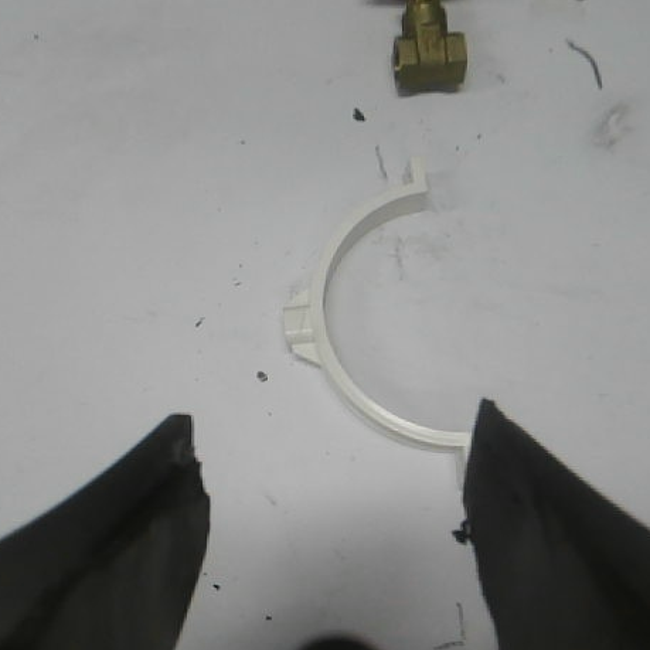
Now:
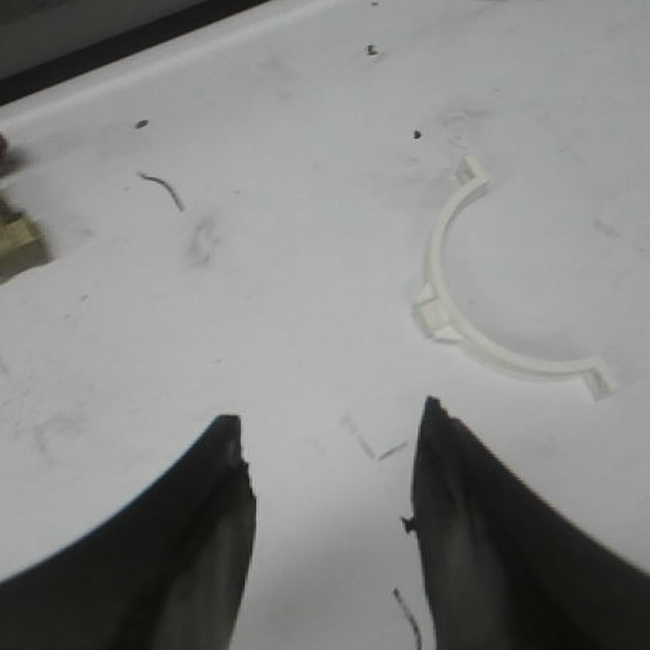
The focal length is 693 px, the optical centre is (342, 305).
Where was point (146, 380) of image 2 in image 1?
[518, 236]
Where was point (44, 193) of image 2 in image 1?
[468, 28]
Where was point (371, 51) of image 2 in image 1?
out of view
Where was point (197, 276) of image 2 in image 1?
[598, 157]
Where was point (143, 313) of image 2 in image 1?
[533, 173]
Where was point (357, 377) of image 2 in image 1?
out of view
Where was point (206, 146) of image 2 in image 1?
[642, 36]
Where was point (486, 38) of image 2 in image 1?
out of view
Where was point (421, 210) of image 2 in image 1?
out of view
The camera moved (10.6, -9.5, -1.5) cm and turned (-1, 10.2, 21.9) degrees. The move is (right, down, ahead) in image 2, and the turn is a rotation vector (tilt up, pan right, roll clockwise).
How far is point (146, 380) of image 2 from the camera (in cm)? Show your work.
Match in image 1: (518, 236)
Lens distortion: small
Corrected for the turn = (518, 236) rotated by (1, -10.2, -21.9) degrees = (355, 189)
Shift in x = 355 - 146 = 209 px
Pixels from centre = 355 - 342 = 13 px
Depth = (focal length * move right - pixels from centre * move ahead) / shift = (693 * 10.6 - 13 * (-1.5)) / 209 = (7345.8 - (-19.5)) / 209 = 7365.3 / 209 = 35.2 cm
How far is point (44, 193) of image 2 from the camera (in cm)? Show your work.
Match in image 1: (468, 28)
Lens distortion: small
Corrected for the turn = (468, 28) rotated by (1, -10.2, -21.9) degrees = (232, 11)
Shift in x = 232 - 44 = 188 px
Pixels from centre = 232 - 342 = -110 px
Depth = (focal length * move right - pixels from centre * move ahead) / shift = (693 * 10.6 - (-110) * (-1.5)) / 188 = (7345.8 - 165) / 188 = 7180.8 / 188 = 38.2 cm
